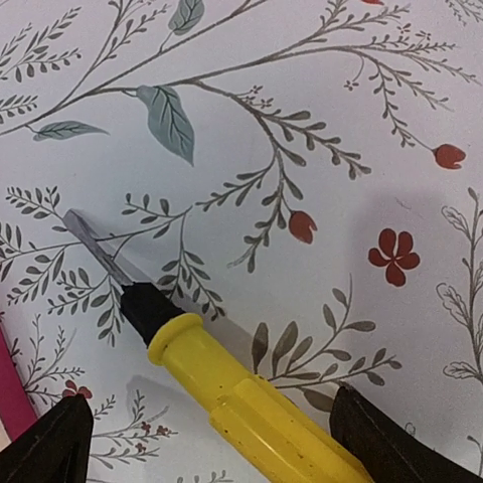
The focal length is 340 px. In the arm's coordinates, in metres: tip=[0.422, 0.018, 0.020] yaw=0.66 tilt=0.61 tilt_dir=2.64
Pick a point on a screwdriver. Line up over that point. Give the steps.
Screwdriver: pixel (244, 403)
Spot straight below the gripper: (209, 415)
Gap right in the image ≈ 0.012 m
Gap up in the image ≈ 0.009 m
Image right, in the arm's axes = (cos(yaw), sin(yaw)) = (cos(0.66), sin(0.66)) = (0.790, 0.613)
Image up, in the arm's axes = (-sin(yaw), cos(yaw)) = (-0.613, 0.790)
Move = gap right × image right + gap up × image up = 0.012 × (0.790, 0.613) + 0.009 × (-0.613, 0.790) = (0.004, 0.014) m
Goal = tip + move = (0.422, 0.018) + (0.004, 0.014) = (0.426, 0.032) m
Distance to move = √(0.004² + 0.014²) = 0.015 m
Lined up to begin with (within 0.02 m)? 0.015 < 0.02, so yes
